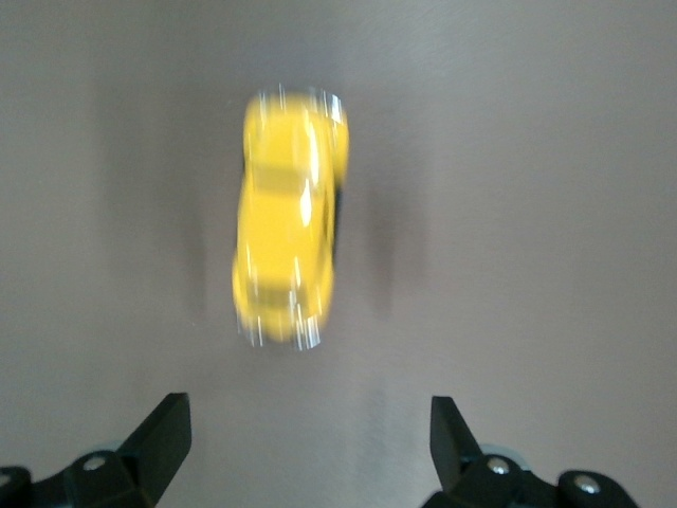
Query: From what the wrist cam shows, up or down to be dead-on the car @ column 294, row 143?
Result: up
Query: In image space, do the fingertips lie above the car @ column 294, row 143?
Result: no
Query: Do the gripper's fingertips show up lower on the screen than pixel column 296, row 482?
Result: no
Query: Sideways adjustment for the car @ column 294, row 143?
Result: left by 0.2 inches
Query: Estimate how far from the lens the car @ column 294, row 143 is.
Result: 5.2 inches
